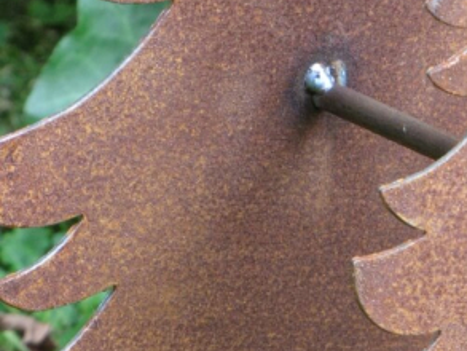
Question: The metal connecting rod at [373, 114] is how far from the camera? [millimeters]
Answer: 634 mm

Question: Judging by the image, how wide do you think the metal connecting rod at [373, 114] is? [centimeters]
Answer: 0.9 cm

